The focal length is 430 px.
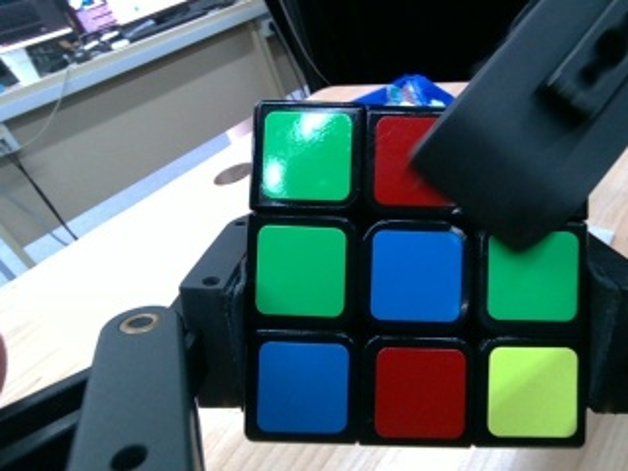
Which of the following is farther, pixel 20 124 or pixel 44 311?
pixel 20 124

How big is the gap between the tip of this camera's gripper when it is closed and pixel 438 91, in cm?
32.0

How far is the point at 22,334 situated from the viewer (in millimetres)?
352

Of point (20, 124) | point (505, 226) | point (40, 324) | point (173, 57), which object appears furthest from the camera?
point (173, 57)

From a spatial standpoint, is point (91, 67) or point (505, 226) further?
point (91, 67)

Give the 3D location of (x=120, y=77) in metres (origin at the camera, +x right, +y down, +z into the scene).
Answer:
(-0.647, -0.534, 1.500)

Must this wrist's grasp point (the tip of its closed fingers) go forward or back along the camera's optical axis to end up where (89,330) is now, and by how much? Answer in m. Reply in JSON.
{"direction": "forward", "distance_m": 0.215}

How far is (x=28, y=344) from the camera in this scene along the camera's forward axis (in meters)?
0.337

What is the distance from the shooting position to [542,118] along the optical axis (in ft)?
0.193

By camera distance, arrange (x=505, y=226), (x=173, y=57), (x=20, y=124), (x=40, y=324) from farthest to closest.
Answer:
(x=173, y=57) → (x=20, y=124) → (x=40, y=324) → (x=505, y=226)

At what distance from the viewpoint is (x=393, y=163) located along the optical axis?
0.073 meters

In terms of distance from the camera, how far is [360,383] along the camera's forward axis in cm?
7.2

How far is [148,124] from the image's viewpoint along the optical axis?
62.70 inches

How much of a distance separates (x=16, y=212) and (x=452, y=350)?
1605mm

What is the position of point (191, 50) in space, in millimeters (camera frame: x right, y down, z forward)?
(-453, -695, 1640)

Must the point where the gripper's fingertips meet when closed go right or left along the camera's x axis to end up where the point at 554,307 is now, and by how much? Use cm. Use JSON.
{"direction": "right", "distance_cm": 1.9}

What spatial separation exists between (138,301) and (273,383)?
292mm

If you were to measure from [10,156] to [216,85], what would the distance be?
2.445 ft

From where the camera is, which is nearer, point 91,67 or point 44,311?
point 44,311

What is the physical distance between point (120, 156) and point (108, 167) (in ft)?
0.188

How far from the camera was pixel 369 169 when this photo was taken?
0.073 metres

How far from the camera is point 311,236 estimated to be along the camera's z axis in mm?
74

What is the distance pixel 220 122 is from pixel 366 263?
1.824m

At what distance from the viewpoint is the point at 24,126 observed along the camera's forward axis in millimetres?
1349

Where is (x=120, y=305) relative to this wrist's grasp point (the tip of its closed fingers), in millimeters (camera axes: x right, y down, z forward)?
(-167, 51, 231)

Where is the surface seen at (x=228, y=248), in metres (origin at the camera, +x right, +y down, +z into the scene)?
(-0.016, 0.002, 0.084)

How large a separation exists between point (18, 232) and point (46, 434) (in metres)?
1.594
